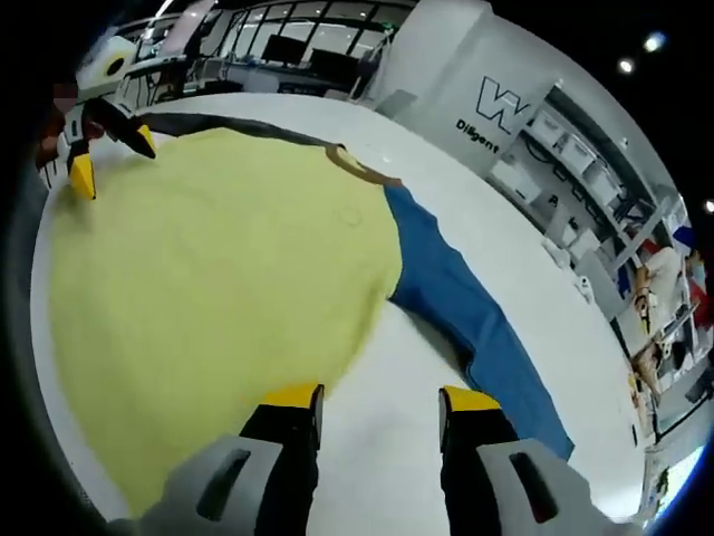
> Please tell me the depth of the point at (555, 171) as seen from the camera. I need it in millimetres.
The camera is 1682 millimetres from the point at (555, 171).
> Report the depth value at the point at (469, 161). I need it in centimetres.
215.1 centimetres or so.
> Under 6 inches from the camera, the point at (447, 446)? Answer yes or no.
Yes.
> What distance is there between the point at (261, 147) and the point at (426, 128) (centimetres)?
They're about 256.4 centimetres apart.
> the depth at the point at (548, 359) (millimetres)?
Close to 240 millimetres.
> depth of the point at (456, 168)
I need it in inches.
The depth is 28.3 inches.
